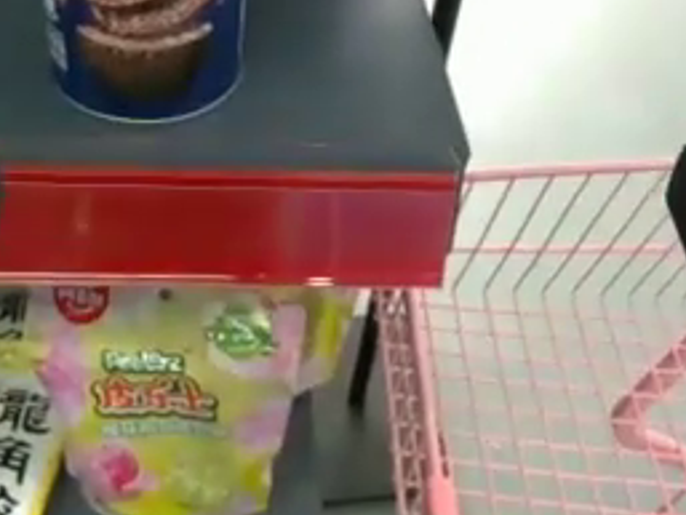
The spot at x=46, y=196 sits 27cm from the camera.
In camera coordinates, the spot at x=246, y=326 has a depth of 51cm.
Between the spot at x=609, y=118 and the spot at x=383, y=505, the greater distance from the camera belongs to the spot at x=609, y=118.
